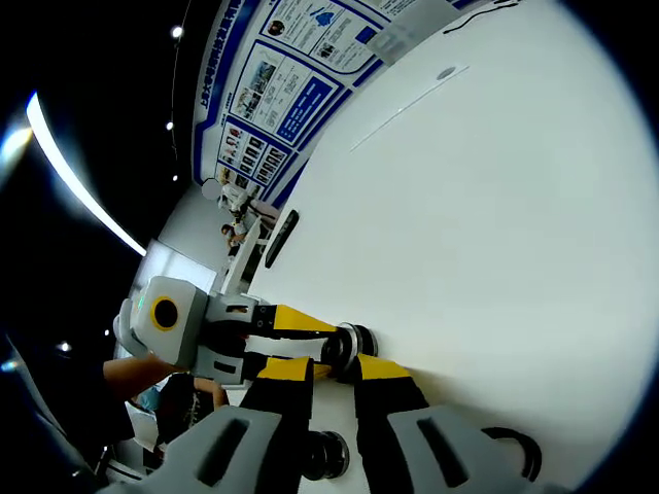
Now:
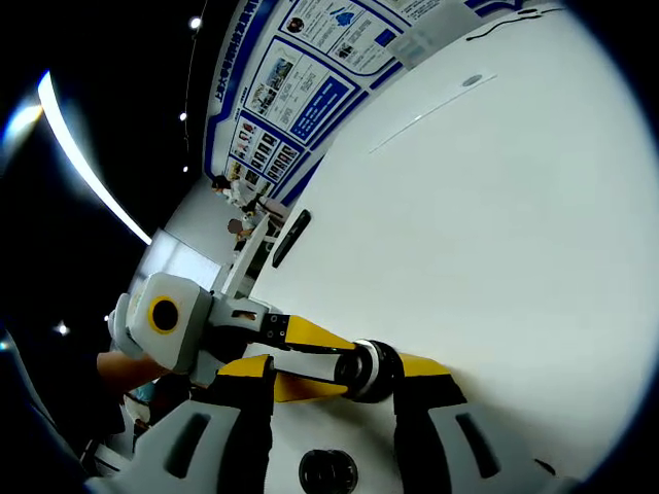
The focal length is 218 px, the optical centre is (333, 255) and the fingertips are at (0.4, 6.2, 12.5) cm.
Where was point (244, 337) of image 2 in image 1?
[240, 328]
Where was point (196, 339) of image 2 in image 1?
[194, 334]
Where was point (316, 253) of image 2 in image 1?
[305, 250]
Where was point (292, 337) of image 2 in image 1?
[280, 324]
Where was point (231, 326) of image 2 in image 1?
[226, 320]
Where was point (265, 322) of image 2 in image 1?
[255, 313]
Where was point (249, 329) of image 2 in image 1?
[242, 321]
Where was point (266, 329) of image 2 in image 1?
[256, 320]
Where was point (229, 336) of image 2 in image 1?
[225, 331]
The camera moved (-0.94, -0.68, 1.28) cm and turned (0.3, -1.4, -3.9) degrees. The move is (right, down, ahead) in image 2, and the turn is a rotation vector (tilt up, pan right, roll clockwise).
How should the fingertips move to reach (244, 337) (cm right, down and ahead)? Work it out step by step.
Same point in image 1: (240, 328)
Lens distortion: too large to triangulate
Depth by eye ≈ 15.3 cm
Right of the camera ≈ -7.0 cm
Down from the camera ≈ 6.5 cm
From the fingertips = (right, down, depth) - fingertips = (-7.0, 6.5, 15.3) - (0.4, 6.2, 12.5) = (-7.4, 0.3, 2.8) cm
Between the fingers? no
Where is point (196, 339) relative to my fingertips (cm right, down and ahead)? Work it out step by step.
Same point in image 1: (194, 334)
Lens distortion: too large to triangulate
Depth by eye ≈ 14.0 cm
Right of the camera ≈ -11.0 cm
Down from the camera ≈ 6.7 cm
From the fingertips = (right, down, depth) - fingertips = (-11.0, 6.7, 14.0) - (0.4, 6.2, 12.5) = (-11.4, 0.5, 1.5) cm
Between the fingers? no
